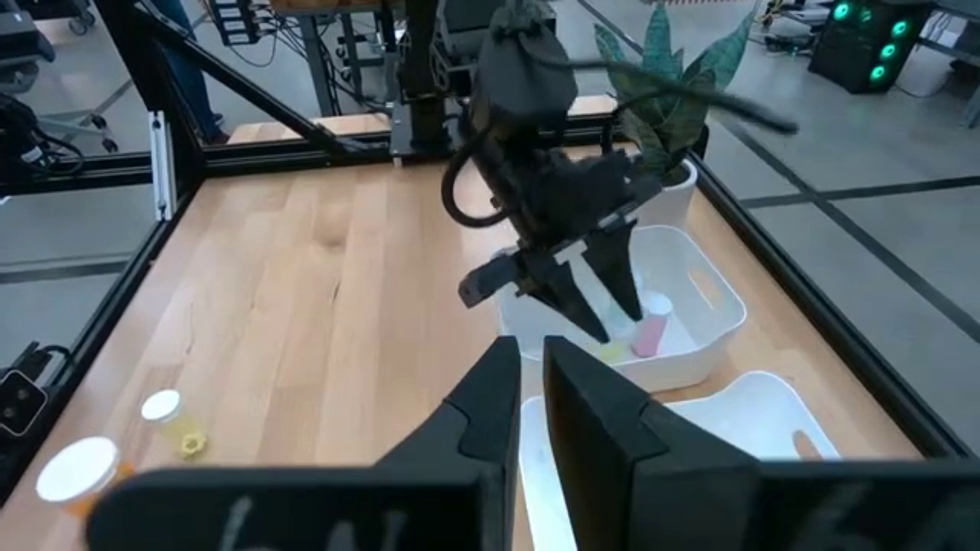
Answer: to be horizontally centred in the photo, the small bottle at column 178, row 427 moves right.
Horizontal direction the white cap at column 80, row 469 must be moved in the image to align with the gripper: right.
